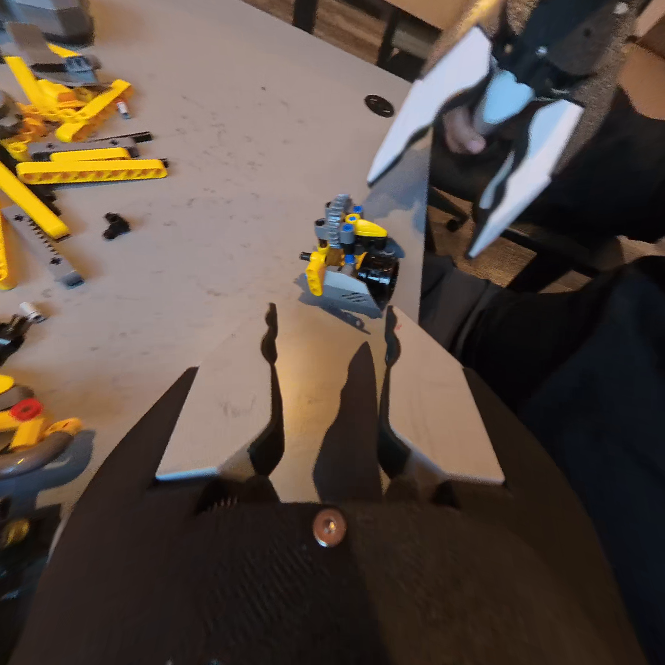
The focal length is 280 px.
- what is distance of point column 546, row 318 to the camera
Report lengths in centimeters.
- 23.9 centimeters
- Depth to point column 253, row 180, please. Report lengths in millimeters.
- 210 millimeters
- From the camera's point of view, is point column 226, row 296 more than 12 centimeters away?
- Yes
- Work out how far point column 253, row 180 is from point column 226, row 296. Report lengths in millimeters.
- 101 millimeters
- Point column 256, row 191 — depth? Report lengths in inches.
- 8.1 inches
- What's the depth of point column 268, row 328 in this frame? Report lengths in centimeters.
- 11.0 centimeters
